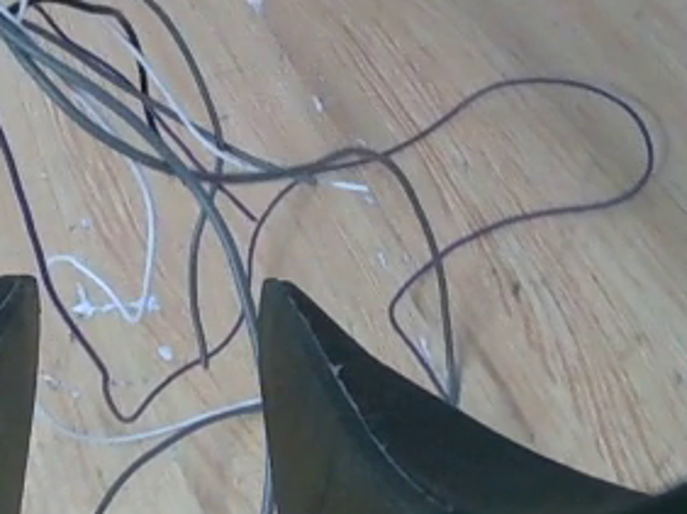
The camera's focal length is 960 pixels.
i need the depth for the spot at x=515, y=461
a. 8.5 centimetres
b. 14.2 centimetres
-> a. 8.5 centimetres
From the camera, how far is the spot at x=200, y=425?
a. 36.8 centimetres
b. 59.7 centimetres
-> a. 36.8 centimetres
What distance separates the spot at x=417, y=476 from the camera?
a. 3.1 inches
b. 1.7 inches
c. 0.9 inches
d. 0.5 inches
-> a. 3.1 inches
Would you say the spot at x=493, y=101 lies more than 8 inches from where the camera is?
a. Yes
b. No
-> a. Yes
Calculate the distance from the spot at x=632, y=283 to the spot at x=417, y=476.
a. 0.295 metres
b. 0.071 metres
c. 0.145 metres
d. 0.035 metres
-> a. 0.295 metres
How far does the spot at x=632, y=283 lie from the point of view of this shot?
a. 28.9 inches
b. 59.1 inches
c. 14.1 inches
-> c. 14.1 inches
